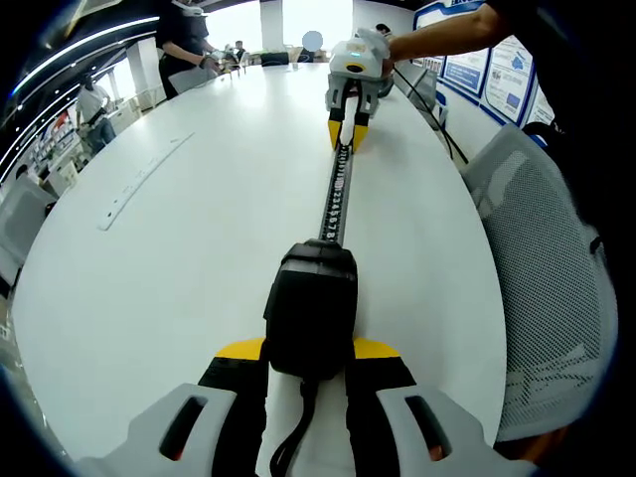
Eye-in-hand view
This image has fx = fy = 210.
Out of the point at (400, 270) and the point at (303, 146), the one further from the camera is the point at (303, 146).
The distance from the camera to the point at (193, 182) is 27.5 cm.
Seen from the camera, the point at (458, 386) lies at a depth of 12.3 cm.
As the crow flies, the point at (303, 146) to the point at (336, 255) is 28.4 cm.
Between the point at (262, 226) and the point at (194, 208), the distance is 10.6 cm.
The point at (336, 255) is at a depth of 10.2 cm.
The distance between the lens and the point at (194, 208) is 24.2 cm.
